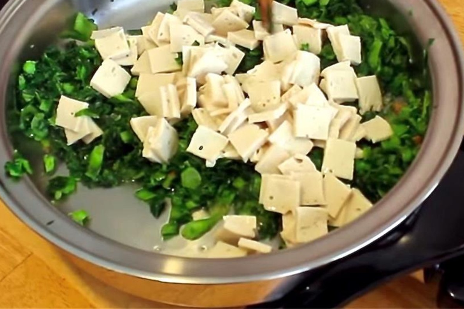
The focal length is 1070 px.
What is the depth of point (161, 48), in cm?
81.4
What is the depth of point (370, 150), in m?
0.76
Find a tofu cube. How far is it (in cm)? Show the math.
Pixel: (160, 142)
Endpoints: (155, 161), (166, 120)
Apparent span = sqrt((166 - 155)**2 + (161 - 120)**2) = 42 px
Real span ~ 3.0 cm
Distance = focal length * real span / apparent span = 1070 * 3.0 / 42 = 76.4 cm
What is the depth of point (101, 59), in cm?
82.2
